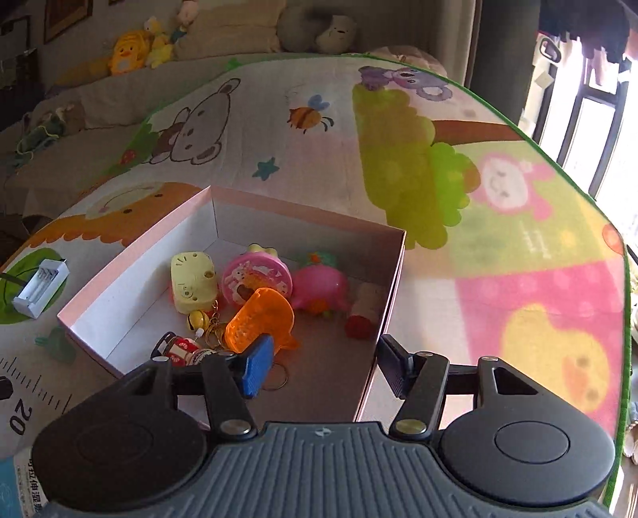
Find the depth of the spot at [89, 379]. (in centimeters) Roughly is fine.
17
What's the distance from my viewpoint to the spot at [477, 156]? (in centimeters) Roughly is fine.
33
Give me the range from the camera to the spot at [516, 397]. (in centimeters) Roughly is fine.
6
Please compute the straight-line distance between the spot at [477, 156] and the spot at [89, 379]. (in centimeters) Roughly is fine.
48
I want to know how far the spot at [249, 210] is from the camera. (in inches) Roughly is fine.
10
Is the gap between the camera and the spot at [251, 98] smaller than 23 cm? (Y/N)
N
